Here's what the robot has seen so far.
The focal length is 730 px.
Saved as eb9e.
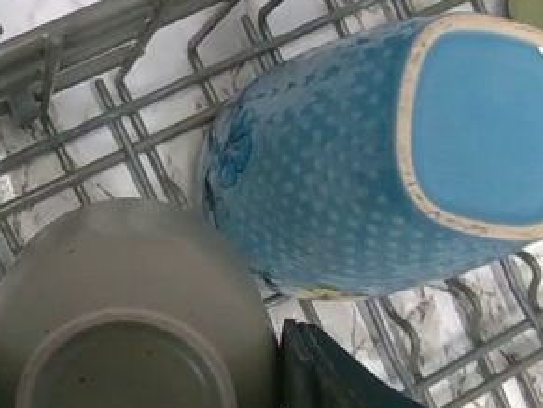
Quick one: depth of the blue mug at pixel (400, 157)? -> 0.163 m.
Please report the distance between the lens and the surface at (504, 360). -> 0.304 m.
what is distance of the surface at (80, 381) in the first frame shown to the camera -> 0.120 m.
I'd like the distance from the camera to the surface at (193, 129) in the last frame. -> 0.263 m.
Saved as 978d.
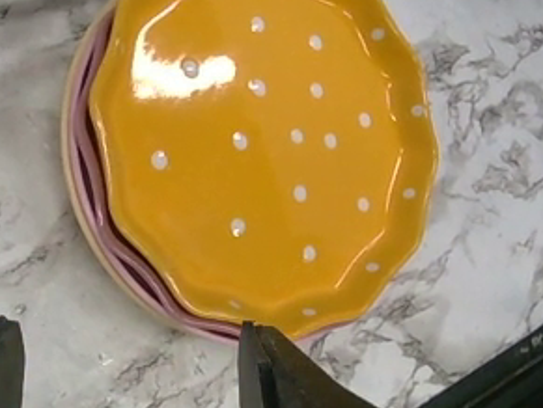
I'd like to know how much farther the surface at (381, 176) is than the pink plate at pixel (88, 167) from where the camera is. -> 0.093 m.
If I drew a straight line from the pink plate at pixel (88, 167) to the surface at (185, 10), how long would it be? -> 0.090 m.
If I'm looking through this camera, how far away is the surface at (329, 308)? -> 0.366 m.
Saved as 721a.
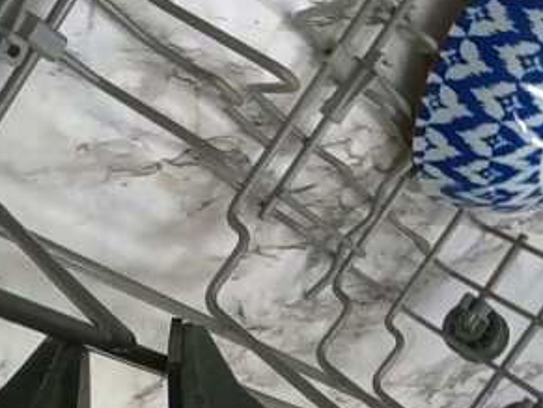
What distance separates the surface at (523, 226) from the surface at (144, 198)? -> 0.293 m.
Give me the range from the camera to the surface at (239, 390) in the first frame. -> 0.128 m.
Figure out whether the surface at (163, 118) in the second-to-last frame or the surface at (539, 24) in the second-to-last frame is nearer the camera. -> The surface at (163, 118) in the second-to-last frame.
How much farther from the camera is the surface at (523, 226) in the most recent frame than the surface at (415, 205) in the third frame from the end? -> 0.306 m.
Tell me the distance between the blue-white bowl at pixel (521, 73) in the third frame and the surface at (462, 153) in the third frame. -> 0.036 m.
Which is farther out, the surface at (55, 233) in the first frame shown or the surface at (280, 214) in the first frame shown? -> The surface at (280, 214) in the first frame shown.
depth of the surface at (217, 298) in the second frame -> 0.335 m.
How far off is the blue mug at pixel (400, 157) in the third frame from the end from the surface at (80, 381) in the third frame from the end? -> 0.083 m.
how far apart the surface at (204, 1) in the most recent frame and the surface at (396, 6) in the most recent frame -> 0.096 m.
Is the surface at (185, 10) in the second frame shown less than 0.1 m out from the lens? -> No.
